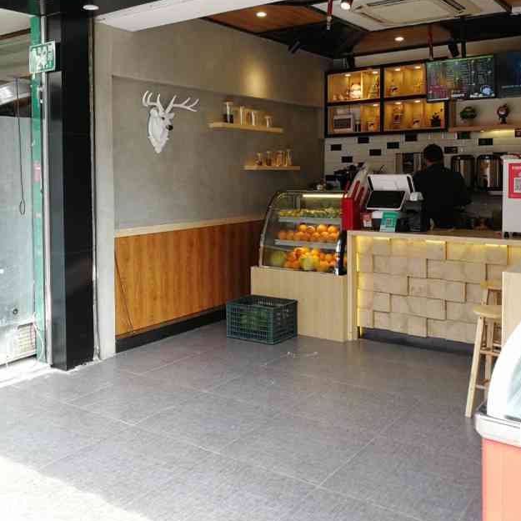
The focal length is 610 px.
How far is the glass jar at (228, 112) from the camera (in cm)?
566.7
